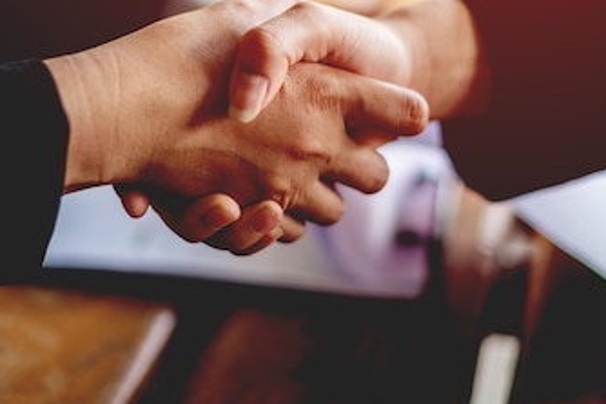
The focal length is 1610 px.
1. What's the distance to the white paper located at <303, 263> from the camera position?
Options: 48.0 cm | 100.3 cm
100.3 cm
